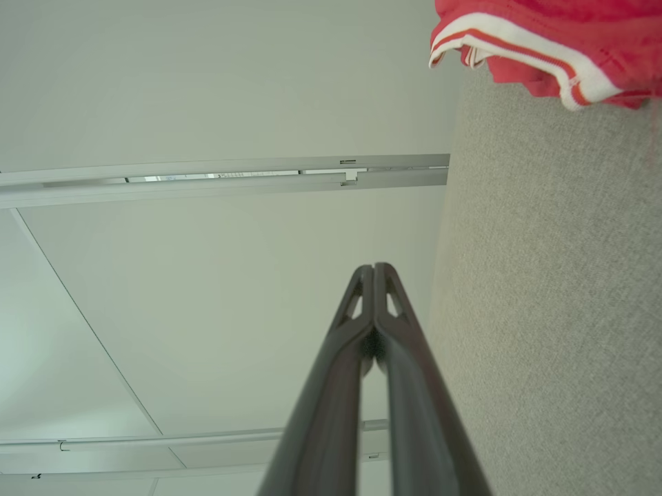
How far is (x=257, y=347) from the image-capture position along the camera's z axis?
919 millimetres

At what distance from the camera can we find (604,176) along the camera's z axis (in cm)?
14.9

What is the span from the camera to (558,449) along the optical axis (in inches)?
7.66

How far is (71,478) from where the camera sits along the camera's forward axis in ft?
4.20

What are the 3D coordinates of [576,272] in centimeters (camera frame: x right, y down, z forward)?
(13.4, 1.3, 17.2)

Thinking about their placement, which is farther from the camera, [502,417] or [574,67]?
[502,417]

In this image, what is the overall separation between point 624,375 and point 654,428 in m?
0.02

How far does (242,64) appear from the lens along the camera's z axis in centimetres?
60.6

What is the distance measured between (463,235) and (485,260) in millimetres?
56

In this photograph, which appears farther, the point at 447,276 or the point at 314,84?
the point at 314,84

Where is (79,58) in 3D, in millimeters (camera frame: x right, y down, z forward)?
(-432, -328, 608)

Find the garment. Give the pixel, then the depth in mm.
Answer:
(563, 34), 117 mm

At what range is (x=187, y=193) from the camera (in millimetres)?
718

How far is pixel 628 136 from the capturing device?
0.440 ft

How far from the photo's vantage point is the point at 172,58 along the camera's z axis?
1.983ft

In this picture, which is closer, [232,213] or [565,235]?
[565,235]

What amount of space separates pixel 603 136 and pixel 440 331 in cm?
34.1

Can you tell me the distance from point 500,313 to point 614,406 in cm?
11.4
